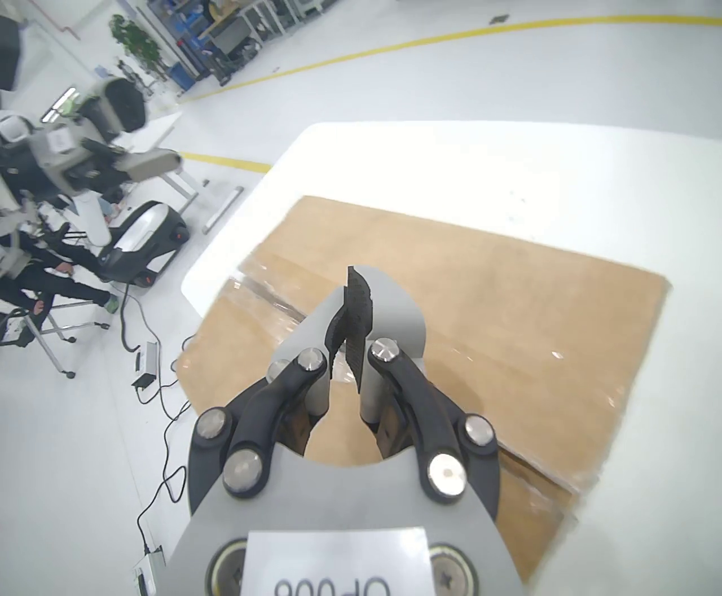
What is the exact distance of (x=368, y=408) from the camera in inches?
3.66

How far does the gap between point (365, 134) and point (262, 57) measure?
482.3 centimetres

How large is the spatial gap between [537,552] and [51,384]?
10.762ft

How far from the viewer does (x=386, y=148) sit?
54.5 centimetres

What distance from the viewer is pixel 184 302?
174.9 cm

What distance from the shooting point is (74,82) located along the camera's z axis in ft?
13.13

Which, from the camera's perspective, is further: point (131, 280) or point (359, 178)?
point (131, 280)

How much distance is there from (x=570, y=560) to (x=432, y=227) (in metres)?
0.30

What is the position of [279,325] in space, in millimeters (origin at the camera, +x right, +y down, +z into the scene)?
(-57, 30, 220)

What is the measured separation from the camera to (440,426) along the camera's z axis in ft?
0.22

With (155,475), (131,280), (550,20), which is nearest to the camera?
(155,475)

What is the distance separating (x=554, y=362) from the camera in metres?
0.13

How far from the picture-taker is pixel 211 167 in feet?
8.82

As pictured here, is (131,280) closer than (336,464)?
No

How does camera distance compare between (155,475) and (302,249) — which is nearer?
(302,249)

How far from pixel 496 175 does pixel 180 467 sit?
157.1 cm

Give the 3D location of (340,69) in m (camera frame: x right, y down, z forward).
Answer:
(-0.076, -2.036, 2.426)

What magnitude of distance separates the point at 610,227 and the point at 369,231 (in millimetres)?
290

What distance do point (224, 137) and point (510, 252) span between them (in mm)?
3567

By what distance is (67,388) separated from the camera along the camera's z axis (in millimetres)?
1918

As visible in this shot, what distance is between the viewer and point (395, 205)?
46.1cm

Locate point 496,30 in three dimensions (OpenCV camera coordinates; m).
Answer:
(0.971, -1.683, 1.608)

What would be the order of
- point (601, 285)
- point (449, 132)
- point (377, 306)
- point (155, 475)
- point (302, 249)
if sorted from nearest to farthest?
point (377, 306) < point (601, 285) < point (302, 249) < point (449, 132) < point (155, 475)
